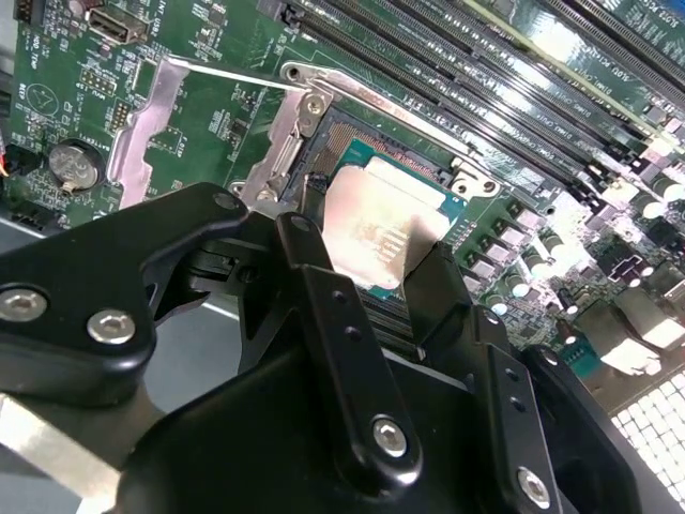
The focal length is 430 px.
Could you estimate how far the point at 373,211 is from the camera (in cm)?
14.8

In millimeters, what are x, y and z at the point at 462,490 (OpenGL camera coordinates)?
(20, -39, -69)

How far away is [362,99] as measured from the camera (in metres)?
0.162

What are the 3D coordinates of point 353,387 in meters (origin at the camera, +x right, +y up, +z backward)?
(0.002, -0.022, -0.069)

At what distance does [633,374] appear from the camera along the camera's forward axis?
206 mm

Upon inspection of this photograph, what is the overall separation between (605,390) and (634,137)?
132mm

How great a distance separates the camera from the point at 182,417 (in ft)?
0.197

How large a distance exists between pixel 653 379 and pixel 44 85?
298 mm

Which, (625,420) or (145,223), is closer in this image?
(145,223)

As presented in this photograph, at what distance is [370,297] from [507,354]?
114 mm

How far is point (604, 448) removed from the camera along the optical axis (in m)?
0.092

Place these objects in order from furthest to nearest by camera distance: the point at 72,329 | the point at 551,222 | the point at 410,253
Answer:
1. the point at 551,222
2. the point at 410,253
3. the point at 72,329

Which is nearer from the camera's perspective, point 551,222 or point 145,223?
point 145,223

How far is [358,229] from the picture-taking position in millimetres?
152

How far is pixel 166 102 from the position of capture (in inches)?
4.65

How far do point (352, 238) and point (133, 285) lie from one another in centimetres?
9.2

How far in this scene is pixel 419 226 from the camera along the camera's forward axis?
151 mm

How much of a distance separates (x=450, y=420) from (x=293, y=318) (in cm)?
3.7

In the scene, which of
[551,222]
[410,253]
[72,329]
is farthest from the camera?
[551,222]

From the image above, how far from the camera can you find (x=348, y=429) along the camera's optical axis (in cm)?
6.2

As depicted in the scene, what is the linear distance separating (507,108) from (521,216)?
0.155 ft

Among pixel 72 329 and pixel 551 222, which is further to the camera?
pixel 551 222

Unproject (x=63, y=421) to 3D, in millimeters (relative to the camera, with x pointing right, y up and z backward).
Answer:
(-39, -23, -58)
